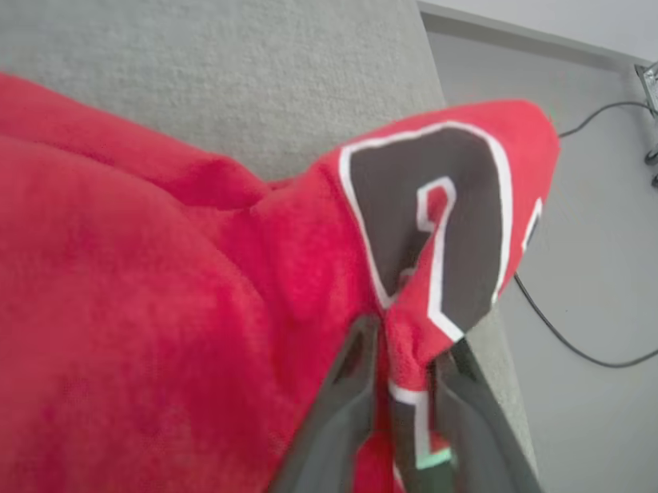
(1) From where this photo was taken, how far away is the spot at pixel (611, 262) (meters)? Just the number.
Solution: 0.682
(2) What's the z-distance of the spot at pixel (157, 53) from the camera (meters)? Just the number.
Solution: 0.195
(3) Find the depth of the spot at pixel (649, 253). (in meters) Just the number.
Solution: 0.718
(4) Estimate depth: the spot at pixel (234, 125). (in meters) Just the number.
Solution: 0.195
